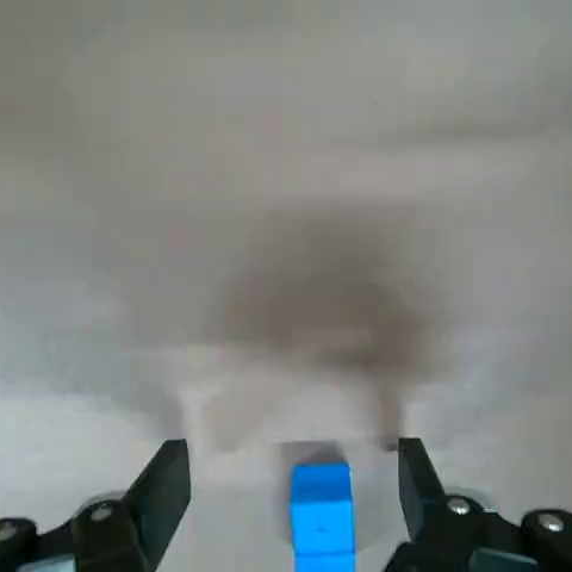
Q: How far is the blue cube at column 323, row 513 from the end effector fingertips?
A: About 22 mm.
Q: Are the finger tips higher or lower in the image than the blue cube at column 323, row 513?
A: Higher.
